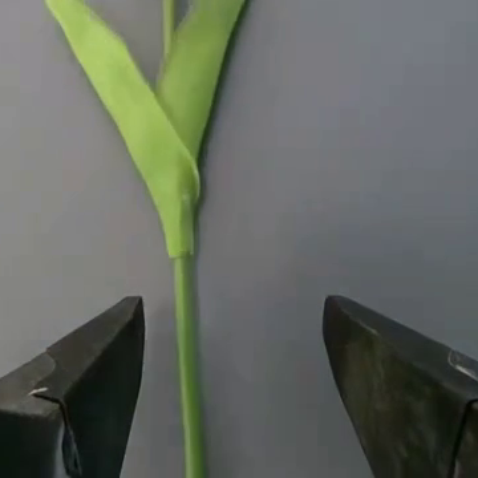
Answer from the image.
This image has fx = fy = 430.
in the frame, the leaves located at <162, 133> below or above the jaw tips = above
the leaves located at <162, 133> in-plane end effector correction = 2.0 centimeters to the left and 4.2 centimeters up
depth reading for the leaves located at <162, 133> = 12.9 centimeters
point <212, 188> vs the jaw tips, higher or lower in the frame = higher
